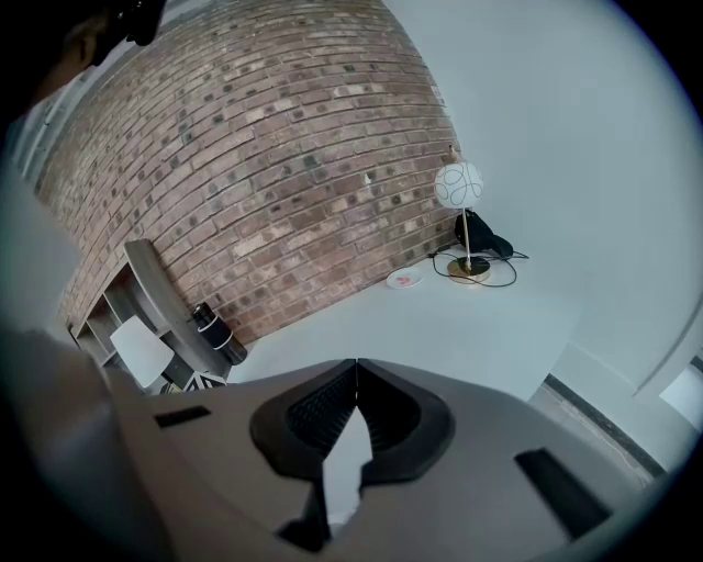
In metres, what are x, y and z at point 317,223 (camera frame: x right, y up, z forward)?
(-0.136, 0.192, 0.558)

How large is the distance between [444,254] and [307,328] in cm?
66.2

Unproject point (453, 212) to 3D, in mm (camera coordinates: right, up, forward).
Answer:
(464, 319, 711)

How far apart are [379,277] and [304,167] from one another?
0.502 meters

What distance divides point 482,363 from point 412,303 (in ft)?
0.896

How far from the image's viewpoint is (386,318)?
0.494 metres

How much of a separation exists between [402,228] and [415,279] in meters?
0.216

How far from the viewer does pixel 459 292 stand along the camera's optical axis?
0.469 meters

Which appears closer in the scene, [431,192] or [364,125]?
[364,125]

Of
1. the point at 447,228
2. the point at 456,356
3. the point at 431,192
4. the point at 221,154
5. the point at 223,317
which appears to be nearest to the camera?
the point at 456,356

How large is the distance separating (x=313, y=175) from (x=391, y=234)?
367 millimetres

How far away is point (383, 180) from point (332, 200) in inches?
8.41

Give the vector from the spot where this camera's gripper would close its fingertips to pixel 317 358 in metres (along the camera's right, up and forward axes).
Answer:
(-0.104, -0.175, 0.332)

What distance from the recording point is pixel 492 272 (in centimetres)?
48.0

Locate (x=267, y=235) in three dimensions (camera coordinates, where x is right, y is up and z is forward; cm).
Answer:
(-30.5, 14.6, 51.8)

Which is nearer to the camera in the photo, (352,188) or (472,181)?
(472,181)

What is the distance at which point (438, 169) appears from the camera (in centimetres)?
62.1

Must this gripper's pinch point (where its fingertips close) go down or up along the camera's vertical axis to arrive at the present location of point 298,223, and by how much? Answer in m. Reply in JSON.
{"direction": "up", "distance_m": 0.241}

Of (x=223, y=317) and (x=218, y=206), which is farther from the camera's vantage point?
(x=223, y=317)

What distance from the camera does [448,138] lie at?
23.00 inches

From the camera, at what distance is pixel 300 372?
81 millimetres

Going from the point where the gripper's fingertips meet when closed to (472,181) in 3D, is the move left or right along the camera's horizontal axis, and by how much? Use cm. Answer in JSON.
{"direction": "right", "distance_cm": 28.0}

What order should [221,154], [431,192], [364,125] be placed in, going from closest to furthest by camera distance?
[221,154]
[364,125]
[431,192]

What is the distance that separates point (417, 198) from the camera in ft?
2.088

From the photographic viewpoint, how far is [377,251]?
0.659 m

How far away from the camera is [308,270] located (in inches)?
23.63

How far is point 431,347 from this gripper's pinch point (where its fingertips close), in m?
0.321
